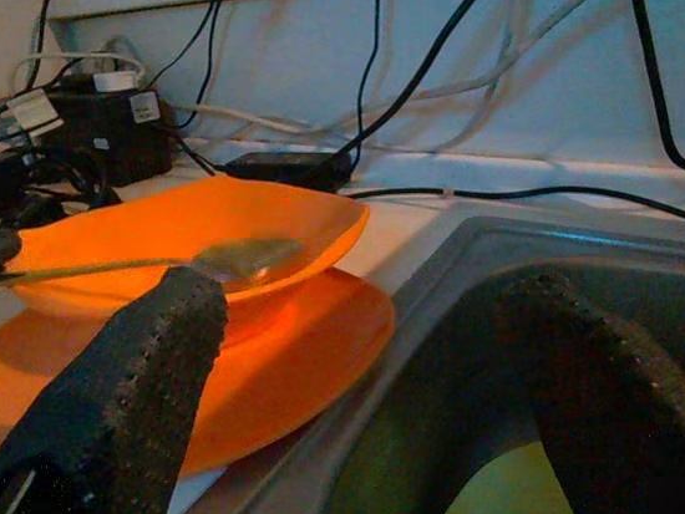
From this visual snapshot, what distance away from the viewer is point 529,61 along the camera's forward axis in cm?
42.2

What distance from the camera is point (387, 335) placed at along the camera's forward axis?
0.843 ft

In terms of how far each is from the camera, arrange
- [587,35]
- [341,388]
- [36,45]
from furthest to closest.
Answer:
[36,45] → [587,35] → [341,388]

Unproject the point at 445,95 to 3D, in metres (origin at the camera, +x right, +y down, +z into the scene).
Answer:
(0.097, -0.154, 0.464)

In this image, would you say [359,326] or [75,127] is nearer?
[359,326]

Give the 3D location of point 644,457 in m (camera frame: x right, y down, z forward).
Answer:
(0.041, 0.027, 0.067)

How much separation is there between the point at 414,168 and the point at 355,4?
6.67 inches

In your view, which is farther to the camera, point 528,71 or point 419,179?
point 419,179

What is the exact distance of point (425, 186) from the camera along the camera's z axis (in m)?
0.506

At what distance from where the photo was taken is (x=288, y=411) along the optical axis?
22.2 centimetres

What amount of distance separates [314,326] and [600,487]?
0.720 ft

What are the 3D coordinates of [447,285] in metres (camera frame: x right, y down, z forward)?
(0.073, 0.019, 0.344)

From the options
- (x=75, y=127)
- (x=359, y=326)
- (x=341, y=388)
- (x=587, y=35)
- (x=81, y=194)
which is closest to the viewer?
(x=341, y=388)

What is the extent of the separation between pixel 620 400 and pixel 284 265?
25.6 cm

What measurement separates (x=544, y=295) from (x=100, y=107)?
0.606 meters

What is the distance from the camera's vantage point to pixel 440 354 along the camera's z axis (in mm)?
303

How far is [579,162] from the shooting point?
44.5 centimetres

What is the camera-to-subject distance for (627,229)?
0.404m

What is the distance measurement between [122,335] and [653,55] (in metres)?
0.370

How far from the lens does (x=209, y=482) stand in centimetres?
19.9

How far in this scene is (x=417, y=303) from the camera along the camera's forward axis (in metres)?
0.322

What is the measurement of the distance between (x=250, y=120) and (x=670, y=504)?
58.3 centimetres

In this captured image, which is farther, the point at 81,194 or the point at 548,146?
the point at 81,194
